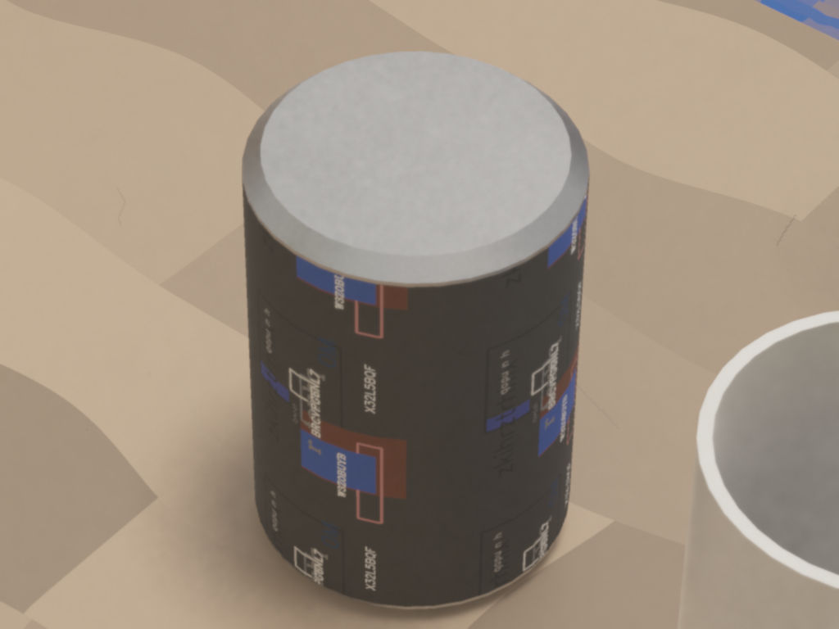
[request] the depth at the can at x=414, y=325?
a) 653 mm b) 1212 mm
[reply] a
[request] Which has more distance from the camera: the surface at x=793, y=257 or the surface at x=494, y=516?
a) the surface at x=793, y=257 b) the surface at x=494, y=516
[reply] a
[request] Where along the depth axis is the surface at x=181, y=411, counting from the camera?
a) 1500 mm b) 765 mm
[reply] b
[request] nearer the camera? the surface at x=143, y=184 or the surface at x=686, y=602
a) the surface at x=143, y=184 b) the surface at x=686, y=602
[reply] b
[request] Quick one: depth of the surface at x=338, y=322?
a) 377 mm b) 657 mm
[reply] b
